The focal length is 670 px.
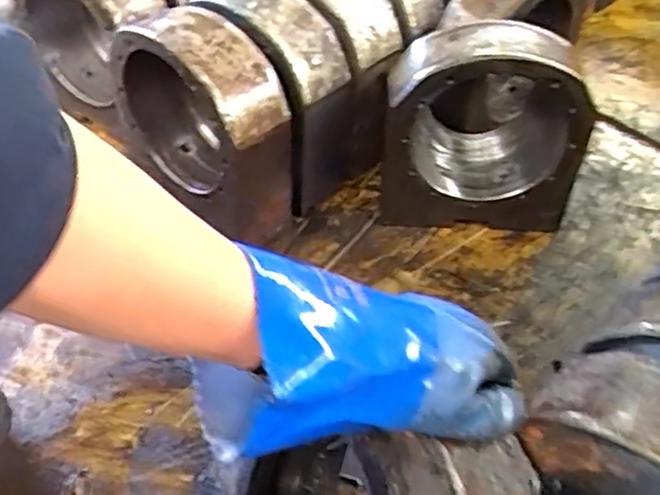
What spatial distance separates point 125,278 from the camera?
298 mm

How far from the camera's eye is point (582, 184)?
2.955 feet

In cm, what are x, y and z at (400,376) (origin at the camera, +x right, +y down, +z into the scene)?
(3.8, 7.0, 36.2)

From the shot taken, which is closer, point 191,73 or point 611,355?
point 611,355

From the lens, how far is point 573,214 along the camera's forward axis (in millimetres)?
862

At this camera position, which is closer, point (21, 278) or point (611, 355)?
point (21, 278)

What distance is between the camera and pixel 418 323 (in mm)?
382

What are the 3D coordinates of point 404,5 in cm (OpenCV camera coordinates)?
(9.2, -30.0, 83.0)

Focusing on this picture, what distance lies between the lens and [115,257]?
0.30m

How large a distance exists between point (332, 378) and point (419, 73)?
482 mm

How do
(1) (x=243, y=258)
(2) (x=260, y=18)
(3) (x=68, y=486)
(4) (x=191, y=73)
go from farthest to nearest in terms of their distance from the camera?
(2) (x=260, y=18) > (4) (x=191, y=73) > (3) (x=68, y=486) > (1) (x=243, y=258)

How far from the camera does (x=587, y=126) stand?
732mm

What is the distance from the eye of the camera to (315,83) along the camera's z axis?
2.479 ft

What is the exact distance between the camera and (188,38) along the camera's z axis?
705mm

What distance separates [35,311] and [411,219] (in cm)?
61.0

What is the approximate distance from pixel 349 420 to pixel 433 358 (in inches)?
2.38

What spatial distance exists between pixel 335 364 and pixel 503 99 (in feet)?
2.38

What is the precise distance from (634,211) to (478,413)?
23.39 inches

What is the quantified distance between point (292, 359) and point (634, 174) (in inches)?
29.93

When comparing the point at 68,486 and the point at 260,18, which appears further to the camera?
the point at 260,18

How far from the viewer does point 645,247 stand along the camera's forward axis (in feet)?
2.71

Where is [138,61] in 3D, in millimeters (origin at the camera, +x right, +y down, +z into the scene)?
(-232, -226, 816)

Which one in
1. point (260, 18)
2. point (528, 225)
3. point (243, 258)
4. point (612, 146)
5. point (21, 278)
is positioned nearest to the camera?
point (21, 278)
